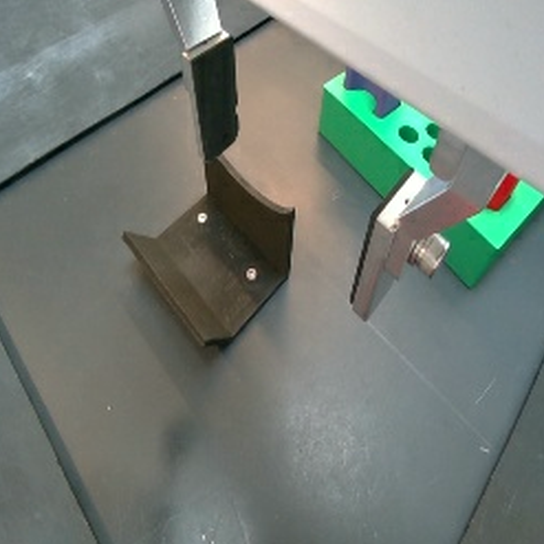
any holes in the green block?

Yes, round ones on top.

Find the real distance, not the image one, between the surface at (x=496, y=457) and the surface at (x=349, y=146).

27.6 cm

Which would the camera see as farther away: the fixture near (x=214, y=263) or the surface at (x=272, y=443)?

the fixture near (x=214, y=263)

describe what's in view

A two-jaw gripper is above a dark grey surface with a black curved cradle fixed by two screws, and a green block with holes sits behind it at the upper right.

